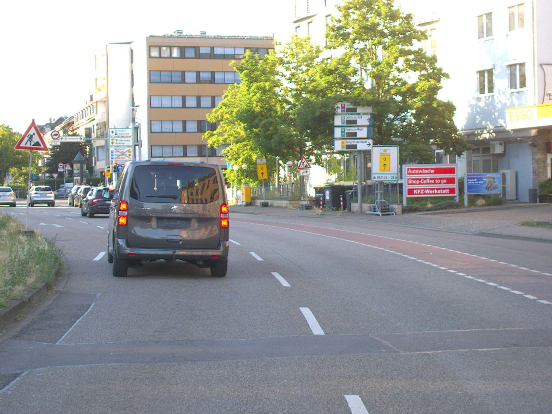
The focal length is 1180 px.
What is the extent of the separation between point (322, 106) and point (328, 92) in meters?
11.5

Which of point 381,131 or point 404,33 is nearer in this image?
point 381,131

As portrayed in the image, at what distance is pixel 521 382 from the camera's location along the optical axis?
9.22 metres

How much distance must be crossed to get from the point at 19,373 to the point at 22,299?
402 cm

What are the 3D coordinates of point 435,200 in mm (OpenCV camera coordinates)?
(7108, -299, 52677)

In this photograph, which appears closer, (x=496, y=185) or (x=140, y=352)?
(x=140, y=352)

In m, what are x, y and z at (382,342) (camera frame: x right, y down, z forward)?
(1.01, 1.28, 11.28)

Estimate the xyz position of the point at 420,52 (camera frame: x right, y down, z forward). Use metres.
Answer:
(6.80, -7.22, 55.77)

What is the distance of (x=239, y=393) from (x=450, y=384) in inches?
64.9

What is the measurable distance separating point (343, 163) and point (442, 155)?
1240 cm

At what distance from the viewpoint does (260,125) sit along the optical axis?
70.2m

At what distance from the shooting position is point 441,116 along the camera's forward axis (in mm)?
55872

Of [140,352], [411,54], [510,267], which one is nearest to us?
[140,352]

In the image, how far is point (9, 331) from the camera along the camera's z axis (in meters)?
11.8

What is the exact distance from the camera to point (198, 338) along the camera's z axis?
1145 cm

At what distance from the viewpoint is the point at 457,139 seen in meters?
55.1

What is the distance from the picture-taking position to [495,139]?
58.9 m

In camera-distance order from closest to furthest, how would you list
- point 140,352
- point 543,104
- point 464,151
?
point 140,352 < point 543,104 < point 464,151

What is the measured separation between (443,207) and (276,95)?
63.6 feet

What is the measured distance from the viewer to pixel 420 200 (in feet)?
171

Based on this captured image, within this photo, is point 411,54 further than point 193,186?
Yes

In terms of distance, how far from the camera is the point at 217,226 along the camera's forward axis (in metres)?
18.3

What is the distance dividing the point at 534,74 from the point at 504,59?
63.7 inches
